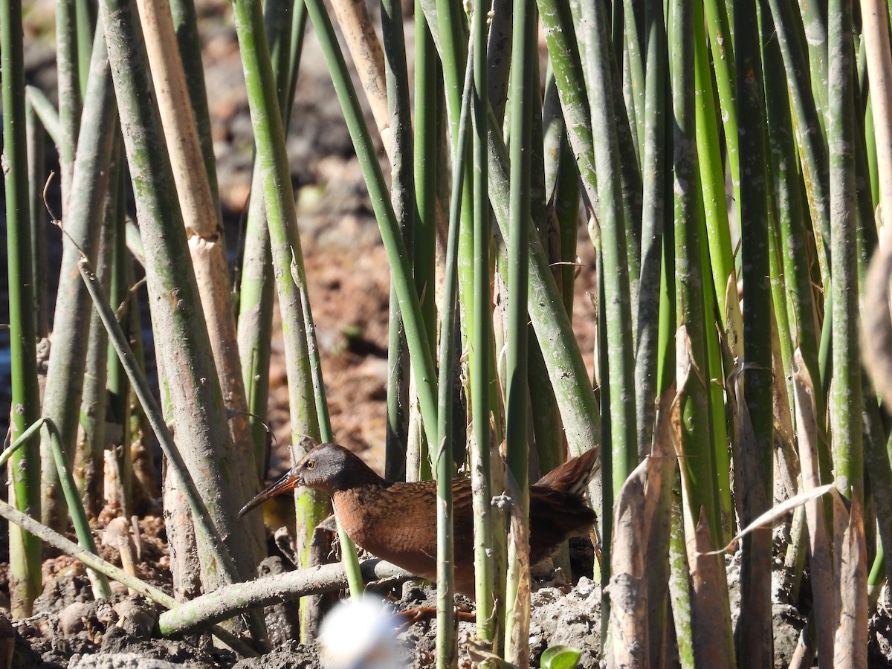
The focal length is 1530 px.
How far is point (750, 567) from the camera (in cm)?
76.9
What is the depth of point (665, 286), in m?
0.750
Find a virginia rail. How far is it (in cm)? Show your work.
Position in the image: (415, 510)
Endpoints: (244, 505), (592, 521)
Span in pixels = √((592 - 244)² + (521 - 505)²) = 348 px
Actual span ≈ 22.5 cm
Distance = focal length · actual span / span in pixels = 1530 · 22.5 / 348 = 98.9 cm
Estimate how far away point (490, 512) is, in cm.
74.8
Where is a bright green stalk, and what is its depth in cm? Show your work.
Position in the image: (718, 257)
Endpoints: (700, 21), (728, 535)
Span in pixels = √((728 - 700)² + (535 - 21)²) = 515 px
Actual span ≈ 27.8 cm
Distance = focal length · actual span / span in pixels = 1530 · 27.8 / 515 = 82.6 cm
